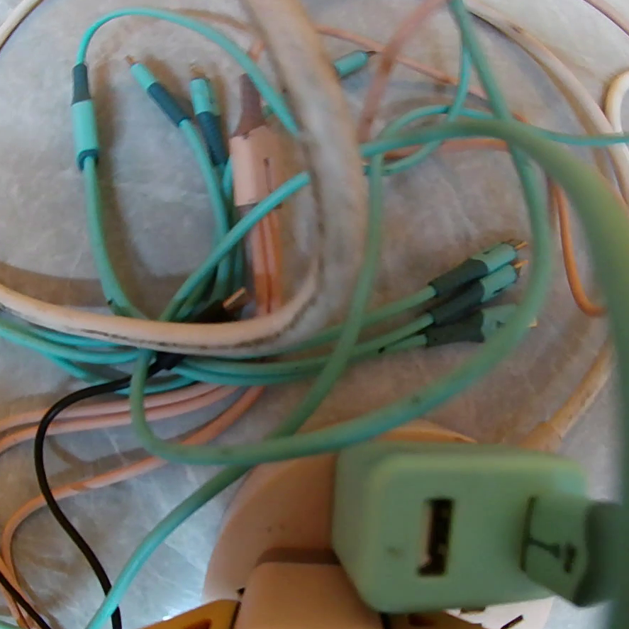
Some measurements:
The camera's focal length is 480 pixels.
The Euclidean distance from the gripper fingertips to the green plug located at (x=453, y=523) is 0.043 m.
